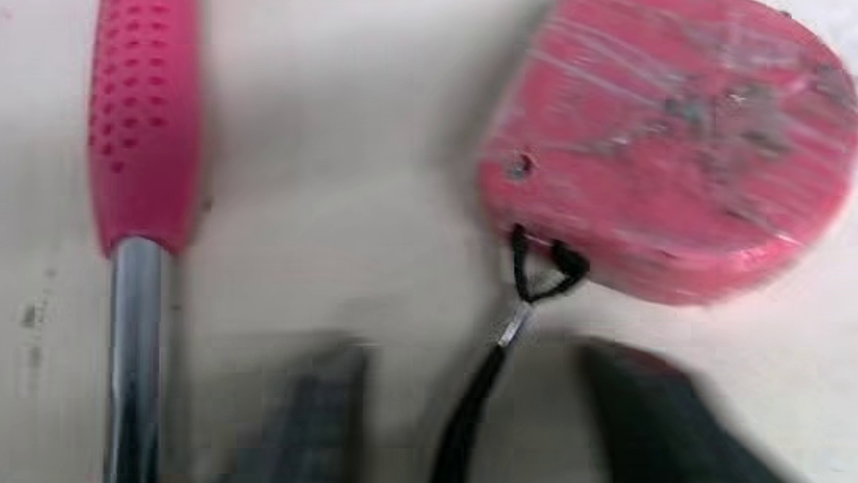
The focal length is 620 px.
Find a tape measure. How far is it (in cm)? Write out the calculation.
Location: (682, 149)
Edge pixels: (511, 81), (842, 204)
Apparent size = sqrt((842 - 511)**2 + (204 - 81)**2) = 353 px
Actual size ~ 5.7 cm
Distance = focal length * actual size / apparent size = 620 * 5.7 / 353 = 10.0 cm
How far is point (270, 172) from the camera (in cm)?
12.7
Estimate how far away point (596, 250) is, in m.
0.099
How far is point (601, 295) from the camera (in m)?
0.111
